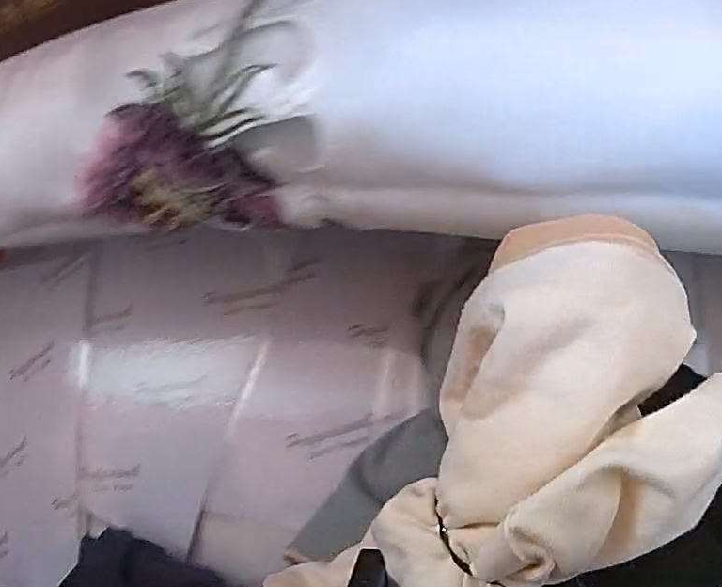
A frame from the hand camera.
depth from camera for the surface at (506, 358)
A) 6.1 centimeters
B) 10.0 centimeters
B
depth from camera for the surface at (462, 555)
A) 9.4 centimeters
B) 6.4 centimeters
A
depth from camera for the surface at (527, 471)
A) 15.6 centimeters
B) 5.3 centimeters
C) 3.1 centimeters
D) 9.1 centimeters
D
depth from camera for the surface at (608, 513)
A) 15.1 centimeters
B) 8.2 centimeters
B
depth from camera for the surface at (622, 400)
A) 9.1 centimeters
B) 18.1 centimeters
A
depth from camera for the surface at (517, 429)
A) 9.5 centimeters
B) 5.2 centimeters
A
